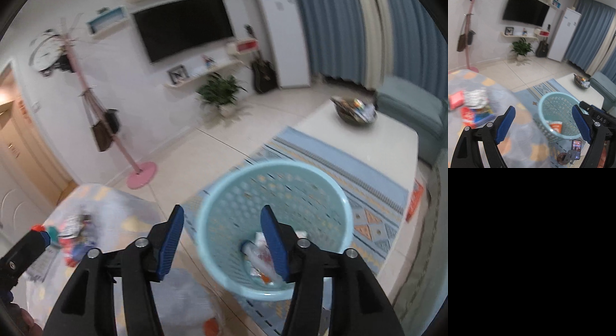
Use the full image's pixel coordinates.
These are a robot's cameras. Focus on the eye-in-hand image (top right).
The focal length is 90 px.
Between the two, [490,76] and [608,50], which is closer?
[490,76]

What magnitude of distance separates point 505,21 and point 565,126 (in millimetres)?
1816

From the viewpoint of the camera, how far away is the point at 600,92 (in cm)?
126.0

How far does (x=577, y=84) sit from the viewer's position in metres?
1.003

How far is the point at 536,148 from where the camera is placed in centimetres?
16.2

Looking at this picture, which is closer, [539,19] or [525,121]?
[525,121]

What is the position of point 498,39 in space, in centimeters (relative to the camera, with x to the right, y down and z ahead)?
(-68.4, -85.4, 149.1)

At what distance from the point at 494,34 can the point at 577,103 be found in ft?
5.567

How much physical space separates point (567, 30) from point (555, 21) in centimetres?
46.5

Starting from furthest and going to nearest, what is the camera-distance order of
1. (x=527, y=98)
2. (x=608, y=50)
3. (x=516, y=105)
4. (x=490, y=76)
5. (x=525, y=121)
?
(x=608, y=50) > (x=490, y=76) > (x=527, y=98) > (x=516, y=105) > (x=525, y=121)

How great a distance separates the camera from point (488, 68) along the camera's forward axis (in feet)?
4.955

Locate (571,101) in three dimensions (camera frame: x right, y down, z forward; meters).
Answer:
(0.221, 0.101, 0.452)

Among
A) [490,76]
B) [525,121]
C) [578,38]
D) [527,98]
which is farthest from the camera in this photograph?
[578,38]

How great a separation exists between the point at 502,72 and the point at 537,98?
1047 millimetres

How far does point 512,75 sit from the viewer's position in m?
1.538

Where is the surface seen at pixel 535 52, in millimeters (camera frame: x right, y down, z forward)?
(87, -906, 2388)

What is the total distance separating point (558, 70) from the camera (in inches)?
85.11

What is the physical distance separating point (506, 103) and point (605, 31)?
2773mm

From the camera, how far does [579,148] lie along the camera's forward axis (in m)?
0.412

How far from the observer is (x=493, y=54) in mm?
1613

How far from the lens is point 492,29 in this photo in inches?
49.36

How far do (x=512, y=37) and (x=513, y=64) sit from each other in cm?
59.7

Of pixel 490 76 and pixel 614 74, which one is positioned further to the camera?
pixel 614 74
